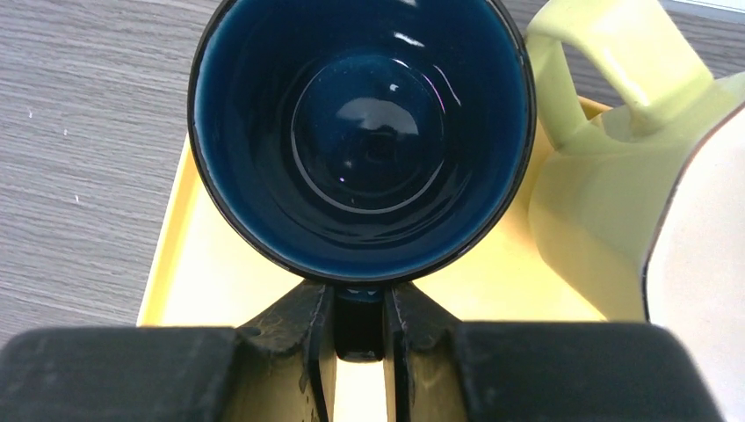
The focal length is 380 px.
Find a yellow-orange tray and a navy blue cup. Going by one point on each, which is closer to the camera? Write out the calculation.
Yellow-orange tray: pixel (213, 281), depth ≈ 19.9 cm
Navy blue cup: pixel (363, 97), depth ≈ 13.3 cm
Comparison: 13.3 < 19.9
Closer to the camera: navy blue cup
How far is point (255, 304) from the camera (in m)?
0.20
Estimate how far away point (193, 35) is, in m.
0.18
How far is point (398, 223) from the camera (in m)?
0.14
